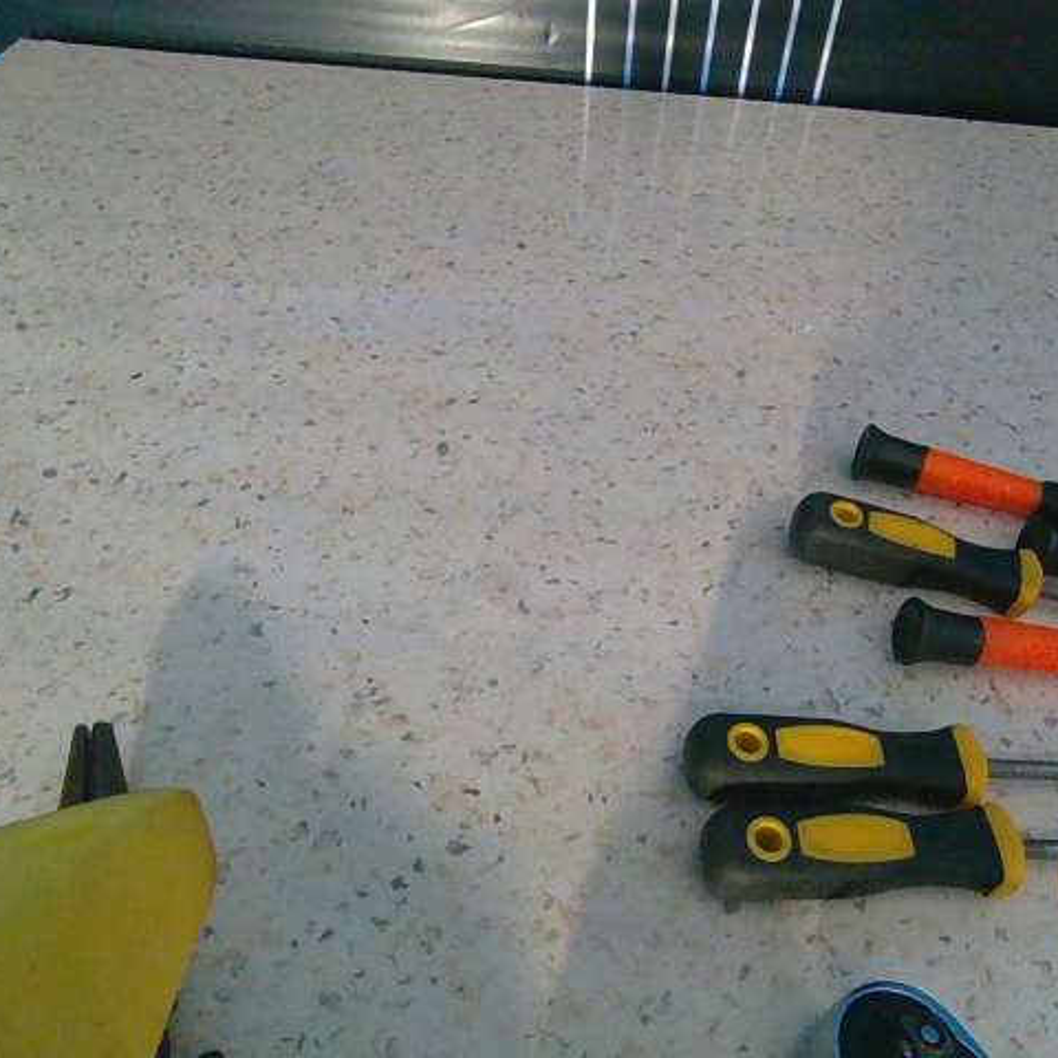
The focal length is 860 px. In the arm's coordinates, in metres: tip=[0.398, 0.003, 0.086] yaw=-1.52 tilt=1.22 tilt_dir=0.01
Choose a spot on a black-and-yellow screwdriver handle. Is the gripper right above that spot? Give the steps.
Black-and-yellow screwdriver handle: at (854, 538)
Where the gripper would land: (589, 1017)
Gap right in the picture: about 0.058 m
Gap up in the picture: about 0.100 m
Picture right, in the arm's axes = (cos(yaw), sin(yaw)) = (cos(-1.52), sin(-1.52)) = (0.051, -0.999)
Picture up, in the arm's axes = (-sin(yaw), cos(yaw)) = (0.999, 0.051)
Move = gap right * picture right + gap up * picture up = 0.058 * (0.051, -0.999) + 0.100 * (0.999, 0.051) = (0.103, -0.053) m
New position = tip + move = (0.398, 0.003) + (0.103, -0.053) = (0.501, -0.050) m
Length of the move = sqrt(0.103^2 + (-0.053)^2) = 0.116 m
Lined up (within 0.02 m)? 0.116 >= 0.02, so no
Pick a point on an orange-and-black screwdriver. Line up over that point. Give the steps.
Orange-and-black screwdriver: at (889, 461)
Where the gripper would land: (589, 1017)
Gap right in the picture: about 0.074 m
Gap up in the picture: about 0.131 m
Picture right, in the arm's axes = (cos(yaw), sin(yaw)) = (cos(-1.52), sin(-1.52)) = (0.051, -0.999)
Picture up, in the arm's axes = (-sin(yaw), cos(yaw)) = (0.999, 0.051)
Move = gap right * picture right + gap up * picture up = 0.074 * (0.051, -0.999) + 0.131 * (0.999, 0.051) = (0.135, -0.067) m
New position = tip + move = (0.398, 0.003) + (0.135, -0.067) = (0.533, -0.064) m
Length of the move = sqrt(0.135^2 + (-0.067)^2) = 0.151 m
Lined up already (within 0.02 m)? 0.151 >= 0.02, so no
